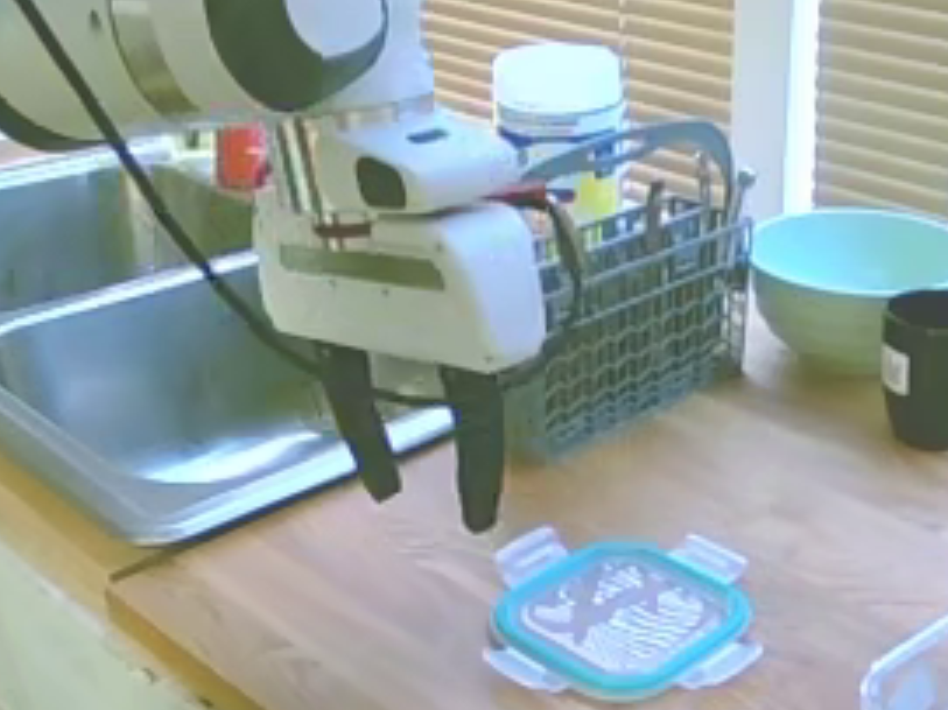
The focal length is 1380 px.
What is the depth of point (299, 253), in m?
0.739
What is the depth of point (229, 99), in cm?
56.1
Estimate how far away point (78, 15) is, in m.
0.555
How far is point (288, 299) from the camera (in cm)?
75.9
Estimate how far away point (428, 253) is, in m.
0.659
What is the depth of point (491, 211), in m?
0.649
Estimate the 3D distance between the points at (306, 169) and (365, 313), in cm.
8.4
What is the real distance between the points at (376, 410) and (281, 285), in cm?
8.6
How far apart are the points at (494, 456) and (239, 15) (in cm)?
26.1
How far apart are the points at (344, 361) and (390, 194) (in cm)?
14.9
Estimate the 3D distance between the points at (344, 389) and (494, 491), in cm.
11.1
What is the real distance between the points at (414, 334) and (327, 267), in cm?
7.5
